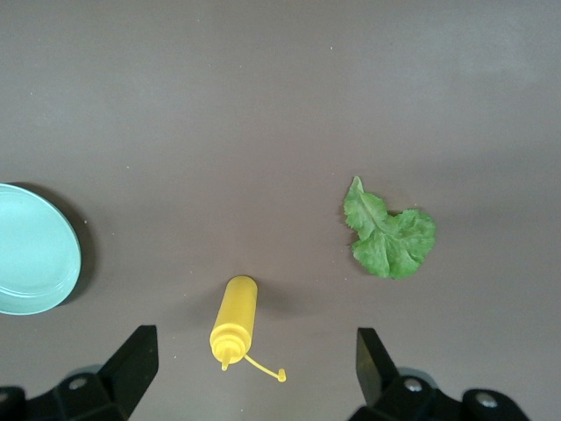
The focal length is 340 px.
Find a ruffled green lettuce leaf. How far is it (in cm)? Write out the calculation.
Position in the image: (391, 239)
Opposite edges: (344, 214), (425, 257)
Span in the image = √((425 - 344)² + (257 - 214)²) = 92 px
Real span ≈ 14.0 cm
Distance from the camera = focal length × real span / span in the image = 340 × 14.0 / 92 = 51.7 cm
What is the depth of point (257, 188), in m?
0.479
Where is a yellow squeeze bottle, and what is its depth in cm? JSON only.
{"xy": [234, 320], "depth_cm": 39.6}
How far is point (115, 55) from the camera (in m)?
0.432
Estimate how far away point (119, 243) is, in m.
0.499
